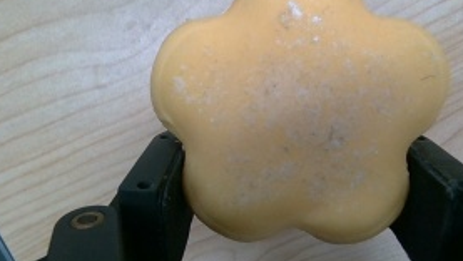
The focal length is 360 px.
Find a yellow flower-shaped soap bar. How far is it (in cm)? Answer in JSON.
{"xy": [301, 82], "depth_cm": 7.5}
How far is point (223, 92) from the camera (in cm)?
7.7
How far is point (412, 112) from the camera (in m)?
0.08
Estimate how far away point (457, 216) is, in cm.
7.2
